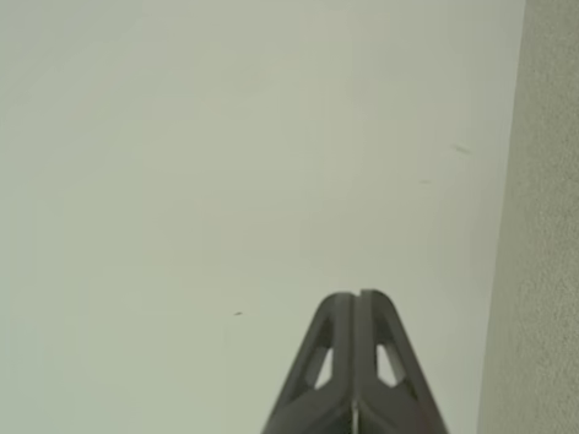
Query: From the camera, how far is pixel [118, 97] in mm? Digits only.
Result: 603
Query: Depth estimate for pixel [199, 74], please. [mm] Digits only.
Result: 588
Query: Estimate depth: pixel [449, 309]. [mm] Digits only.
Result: 652
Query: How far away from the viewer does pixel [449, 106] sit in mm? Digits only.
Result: 570
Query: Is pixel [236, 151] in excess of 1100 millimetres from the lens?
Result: No.
